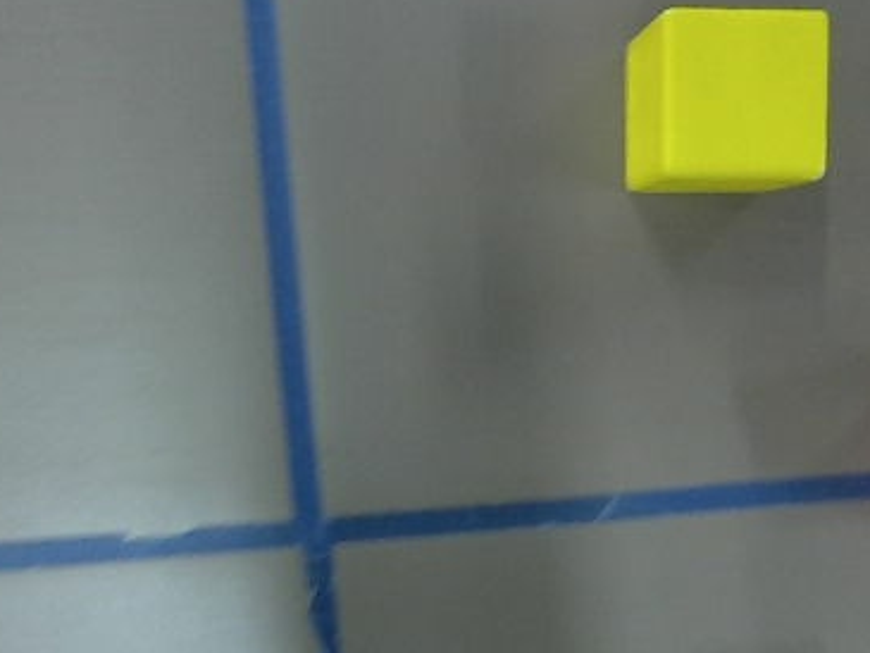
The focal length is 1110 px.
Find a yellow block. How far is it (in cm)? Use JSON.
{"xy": [725, 82], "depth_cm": 32.5}
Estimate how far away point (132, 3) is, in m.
0.36
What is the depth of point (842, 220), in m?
0.38
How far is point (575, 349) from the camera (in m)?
0.38
